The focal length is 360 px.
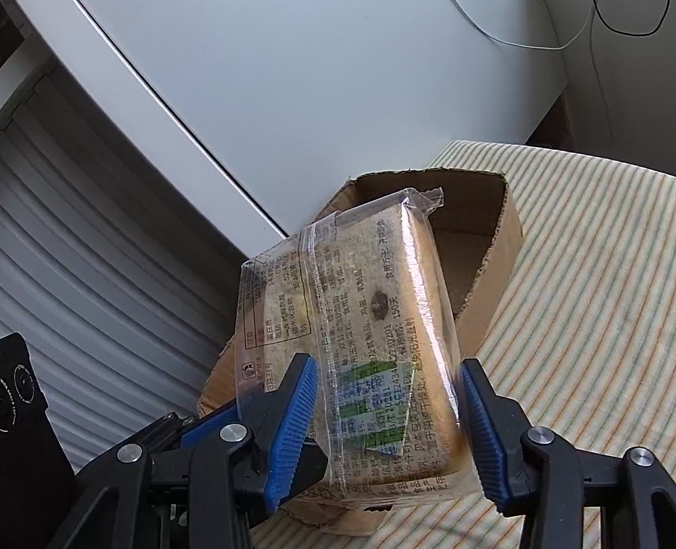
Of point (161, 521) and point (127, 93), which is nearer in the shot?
point (161, 521)

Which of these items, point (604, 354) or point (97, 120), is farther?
point (97, 120)

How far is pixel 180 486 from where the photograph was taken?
0.064 m

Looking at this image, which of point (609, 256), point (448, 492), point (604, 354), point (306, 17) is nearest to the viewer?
point (448, 492)

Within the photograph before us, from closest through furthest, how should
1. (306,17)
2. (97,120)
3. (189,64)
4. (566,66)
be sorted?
1. (189,64)
2. (306,17)
3. (97,120)
4. (566,66)

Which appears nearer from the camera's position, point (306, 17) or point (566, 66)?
point (306, 17)

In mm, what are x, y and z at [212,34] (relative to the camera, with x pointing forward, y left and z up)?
(237, 110, 196)

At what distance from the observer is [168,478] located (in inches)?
2.58

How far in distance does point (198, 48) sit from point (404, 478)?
314 mm

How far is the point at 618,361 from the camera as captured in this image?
0.165 m

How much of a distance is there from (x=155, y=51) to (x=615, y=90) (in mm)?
702

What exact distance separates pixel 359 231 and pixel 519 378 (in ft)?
0.492

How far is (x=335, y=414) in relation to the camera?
112mm

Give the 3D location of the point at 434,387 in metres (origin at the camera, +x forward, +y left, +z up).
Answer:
(0.098, -0.027, -0.033)

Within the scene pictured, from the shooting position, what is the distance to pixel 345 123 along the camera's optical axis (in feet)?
1.107

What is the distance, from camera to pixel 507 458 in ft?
0.211

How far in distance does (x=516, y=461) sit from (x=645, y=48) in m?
0.669

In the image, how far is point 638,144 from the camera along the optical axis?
48.3cm

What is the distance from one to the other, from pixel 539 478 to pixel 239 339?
0.127 meters

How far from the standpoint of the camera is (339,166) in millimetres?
352

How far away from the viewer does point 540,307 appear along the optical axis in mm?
220

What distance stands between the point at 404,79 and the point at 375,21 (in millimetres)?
76

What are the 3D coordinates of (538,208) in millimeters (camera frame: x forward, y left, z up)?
(268, -169, 57)
